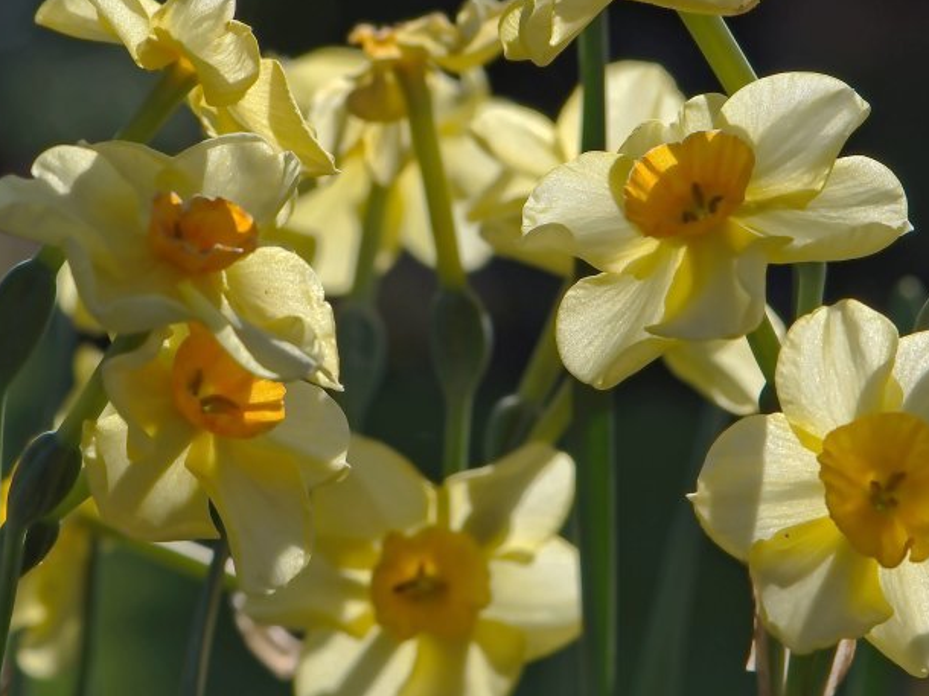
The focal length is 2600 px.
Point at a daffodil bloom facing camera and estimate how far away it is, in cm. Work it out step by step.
Location: (707, 217)
Endpoints: (559, 308), (865, 114)
Size in pixels = sqrt((865 - 559)^2 + (308 - 114)^2) = 362 px
Real size ≈ 4.1 cm
Depth = focal length * real size / size in pixels = 2600 * 4.1 / 362 = 29.4 cm
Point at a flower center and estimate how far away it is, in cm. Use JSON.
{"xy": [891, 485], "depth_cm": 28.5}
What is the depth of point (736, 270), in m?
0.286
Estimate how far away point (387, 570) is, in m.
0.330
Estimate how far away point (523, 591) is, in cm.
33.7
